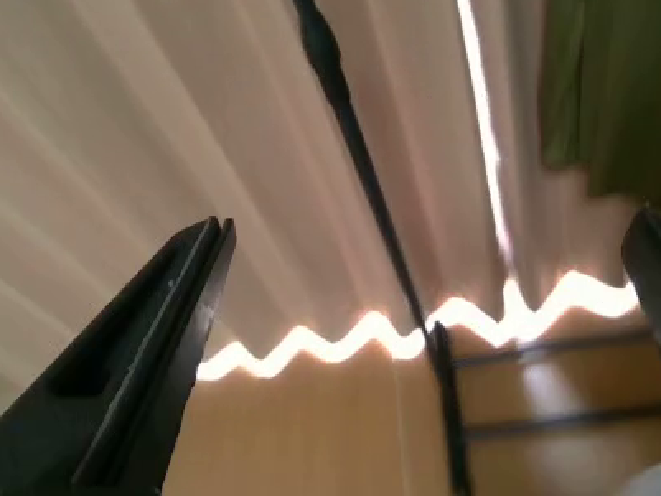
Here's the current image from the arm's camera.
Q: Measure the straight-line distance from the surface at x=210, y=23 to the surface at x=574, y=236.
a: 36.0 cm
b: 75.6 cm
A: b
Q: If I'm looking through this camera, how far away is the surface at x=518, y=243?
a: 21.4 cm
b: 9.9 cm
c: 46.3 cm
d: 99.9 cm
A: d
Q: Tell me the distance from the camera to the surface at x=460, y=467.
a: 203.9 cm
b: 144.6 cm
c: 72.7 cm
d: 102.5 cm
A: d
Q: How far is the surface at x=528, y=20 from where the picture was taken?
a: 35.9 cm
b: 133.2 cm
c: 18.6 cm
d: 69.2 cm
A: d
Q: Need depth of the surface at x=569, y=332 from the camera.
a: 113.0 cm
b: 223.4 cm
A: a
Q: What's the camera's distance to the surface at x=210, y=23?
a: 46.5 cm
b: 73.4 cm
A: b
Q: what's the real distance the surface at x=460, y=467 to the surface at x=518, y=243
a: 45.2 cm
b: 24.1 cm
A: a
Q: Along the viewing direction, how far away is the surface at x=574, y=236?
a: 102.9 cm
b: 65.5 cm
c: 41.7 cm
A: a
